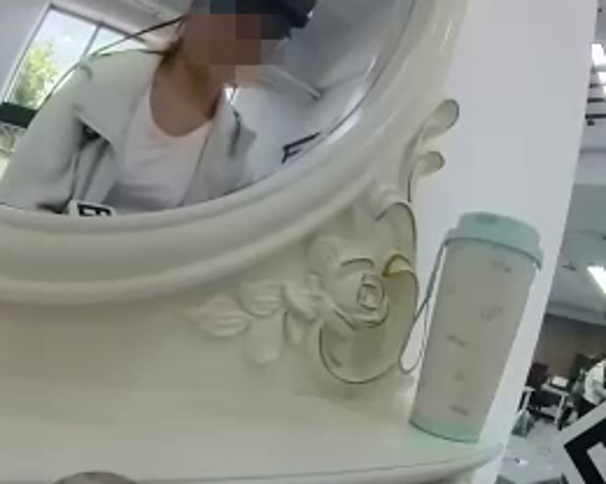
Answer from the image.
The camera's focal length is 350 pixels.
Which is the closer of the two, pixel (x=213, y=445) or pixel (x=506, y=396)?
Answer: Pixel (x=213, y=445)
Given pixel (x=278, y=150) and pixel (x=600, y=338), return the one closer to the camera.
Answer: Pixel (x=278, y=150)
How far is pixel (x=96, y=259) from where the picture was taken in millimeters?
Answer: 203 millimetres
How far is pixel (x=562, y=273) from me, looking through this camera in millimeters?
Answer: 3273 millimetres
Measure how far pixel (x=278, y=150) and pixel (x=506, y=396) are from each other. Report lengths in millimeters.
Answer: 596 millimetres
Using depth, how far is pixel (x=600, y=338) from pixel (x=562, y=273) in millimeters?
Answer: 1106 millimetres
I want to know how far pixel (x=304, y=333) is from the camera. Report lengths in millimeters.
Answer: 281 millimetres
